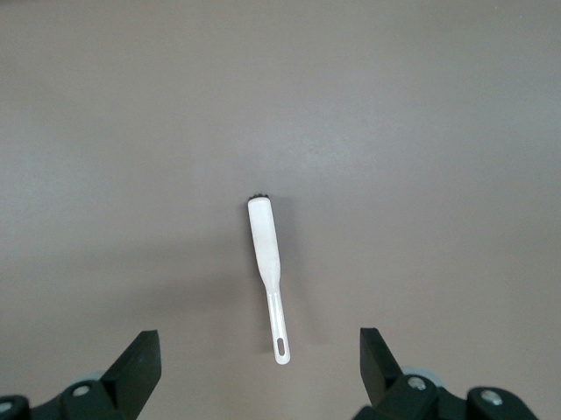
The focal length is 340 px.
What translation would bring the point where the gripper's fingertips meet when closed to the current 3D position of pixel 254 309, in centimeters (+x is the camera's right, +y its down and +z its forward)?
(-4.1, 12.2, 46.4)

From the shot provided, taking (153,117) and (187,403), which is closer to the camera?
(153,117)

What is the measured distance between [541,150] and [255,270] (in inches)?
22.57

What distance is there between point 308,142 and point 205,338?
1.335 ft

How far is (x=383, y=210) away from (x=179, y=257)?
38.2 centimetres

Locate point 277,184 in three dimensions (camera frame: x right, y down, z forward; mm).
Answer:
(-10, -49, 609)

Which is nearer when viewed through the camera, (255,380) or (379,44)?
(379,44)

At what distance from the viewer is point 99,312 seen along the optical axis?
0.62 metres

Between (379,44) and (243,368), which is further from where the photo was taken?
(243,368)

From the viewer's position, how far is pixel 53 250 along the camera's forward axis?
0.60 m

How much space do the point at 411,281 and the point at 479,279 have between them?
133mm

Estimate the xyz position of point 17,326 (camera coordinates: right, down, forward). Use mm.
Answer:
(-481, 210, 611)

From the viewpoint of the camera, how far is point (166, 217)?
0.61 metres

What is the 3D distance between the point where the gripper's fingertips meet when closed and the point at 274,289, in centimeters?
43.1

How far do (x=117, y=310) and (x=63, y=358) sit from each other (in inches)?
5.39

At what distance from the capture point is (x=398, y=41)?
59.3cm

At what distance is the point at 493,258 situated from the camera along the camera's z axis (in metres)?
0.64

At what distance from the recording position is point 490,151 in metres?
0.62

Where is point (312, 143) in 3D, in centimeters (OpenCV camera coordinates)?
(5.3, -12.0, 60.5)

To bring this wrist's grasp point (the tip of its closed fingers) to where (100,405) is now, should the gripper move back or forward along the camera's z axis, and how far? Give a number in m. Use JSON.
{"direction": "back", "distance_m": 0.067}

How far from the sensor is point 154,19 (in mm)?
573

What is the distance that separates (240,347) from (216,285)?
0.13 metres

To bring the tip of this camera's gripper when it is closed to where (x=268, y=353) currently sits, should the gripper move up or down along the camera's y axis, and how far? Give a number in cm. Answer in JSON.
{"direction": "down", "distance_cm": 20.9}

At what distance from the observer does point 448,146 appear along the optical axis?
2.017 ft

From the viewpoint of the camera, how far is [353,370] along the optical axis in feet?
2.12
